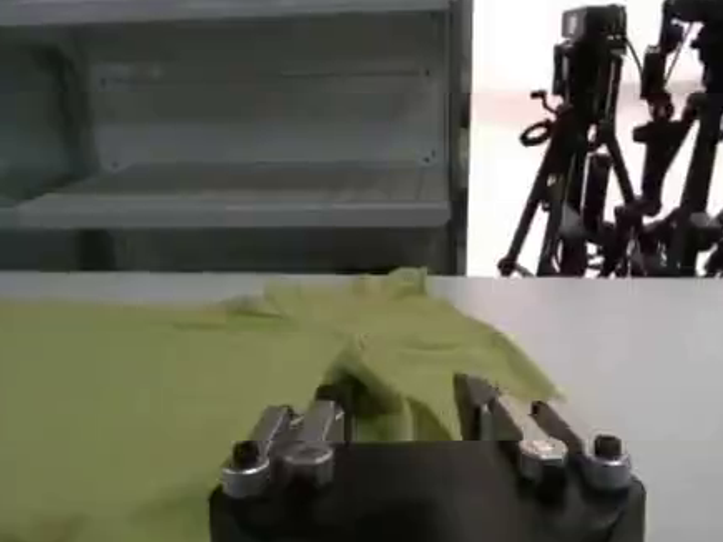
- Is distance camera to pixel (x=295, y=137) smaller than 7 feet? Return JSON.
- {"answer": true}
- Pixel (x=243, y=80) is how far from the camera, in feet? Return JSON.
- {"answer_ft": 4.3}
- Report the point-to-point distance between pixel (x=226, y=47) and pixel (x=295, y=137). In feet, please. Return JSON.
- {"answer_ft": 0.8}
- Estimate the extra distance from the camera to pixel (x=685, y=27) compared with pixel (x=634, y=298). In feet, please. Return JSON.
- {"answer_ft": 1.7}
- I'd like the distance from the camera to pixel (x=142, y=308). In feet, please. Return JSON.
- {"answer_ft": 1.6}
